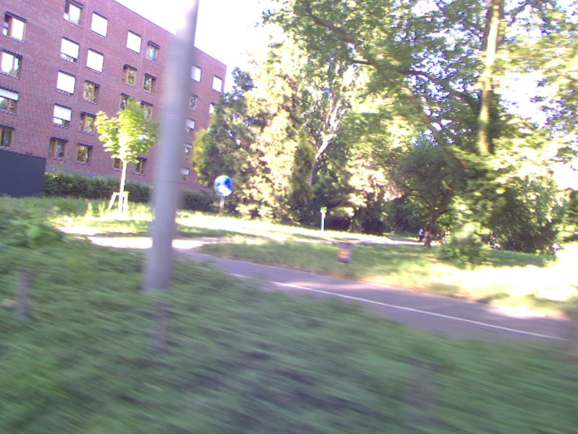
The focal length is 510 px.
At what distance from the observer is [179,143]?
490 centimetres

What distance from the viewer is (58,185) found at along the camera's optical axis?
37.8 meters

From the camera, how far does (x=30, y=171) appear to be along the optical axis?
1215 inches

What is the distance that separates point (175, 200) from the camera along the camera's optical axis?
4.91 metres

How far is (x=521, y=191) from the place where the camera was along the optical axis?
118 ft

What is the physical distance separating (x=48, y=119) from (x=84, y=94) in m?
5.27

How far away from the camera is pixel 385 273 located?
13.0 m

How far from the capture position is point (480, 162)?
22864 mm

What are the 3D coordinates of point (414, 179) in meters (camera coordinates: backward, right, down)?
(-36.53, 8.58, -2.46)

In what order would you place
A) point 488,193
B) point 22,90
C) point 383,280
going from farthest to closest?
point 22,90 → point 488,193 → point 383,280

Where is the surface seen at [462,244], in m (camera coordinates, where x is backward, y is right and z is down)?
(-23.45, 7.62, 1.19)

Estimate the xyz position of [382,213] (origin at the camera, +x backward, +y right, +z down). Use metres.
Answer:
(-50.02, 8.80, -0.34)

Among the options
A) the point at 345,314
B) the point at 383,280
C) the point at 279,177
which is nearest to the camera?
the point at 345,314

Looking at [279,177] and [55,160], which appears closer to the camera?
[279,177]

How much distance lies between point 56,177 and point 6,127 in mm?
8603

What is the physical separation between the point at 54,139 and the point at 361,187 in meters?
28.7

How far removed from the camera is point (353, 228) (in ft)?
156

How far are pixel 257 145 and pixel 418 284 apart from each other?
28.9m

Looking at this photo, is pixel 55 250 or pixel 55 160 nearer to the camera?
pixel 55 250

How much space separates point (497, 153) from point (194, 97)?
21.1 metres

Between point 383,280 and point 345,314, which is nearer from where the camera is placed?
point 345,314

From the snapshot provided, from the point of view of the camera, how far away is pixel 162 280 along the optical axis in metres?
4.89

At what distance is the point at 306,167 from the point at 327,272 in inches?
1434
